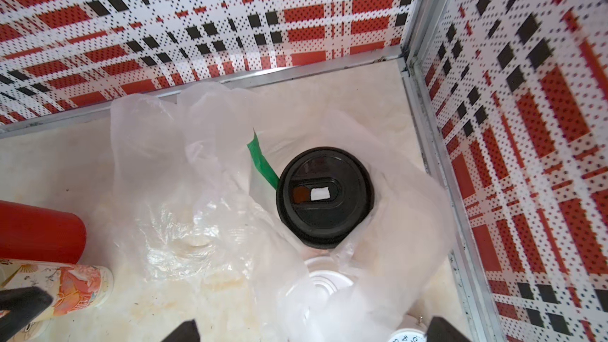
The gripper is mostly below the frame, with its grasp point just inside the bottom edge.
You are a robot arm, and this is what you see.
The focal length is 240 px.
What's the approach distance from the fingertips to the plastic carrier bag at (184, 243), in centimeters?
26.4
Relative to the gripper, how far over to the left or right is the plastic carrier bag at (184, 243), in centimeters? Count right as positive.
-21.1
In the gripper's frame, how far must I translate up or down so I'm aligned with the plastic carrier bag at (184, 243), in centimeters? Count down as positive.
14.8
